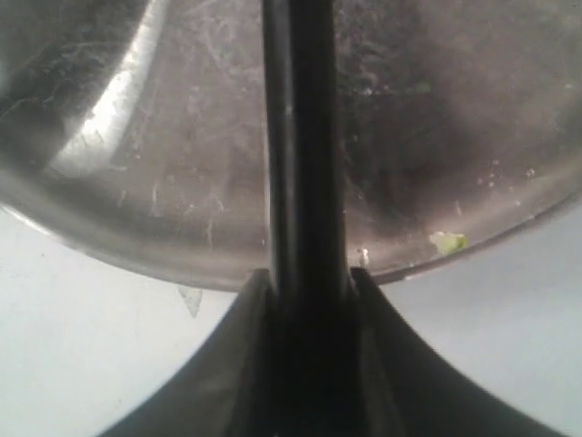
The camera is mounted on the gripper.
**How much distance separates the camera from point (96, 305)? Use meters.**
0.186 meters

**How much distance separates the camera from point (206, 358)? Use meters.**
0.092 meters

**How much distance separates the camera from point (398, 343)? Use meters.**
0.092 meters

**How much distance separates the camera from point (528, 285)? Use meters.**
0.155 meters

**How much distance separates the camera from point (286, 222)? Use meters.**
0.097 meters

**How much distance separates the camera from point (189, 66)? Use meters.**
0.143 meters

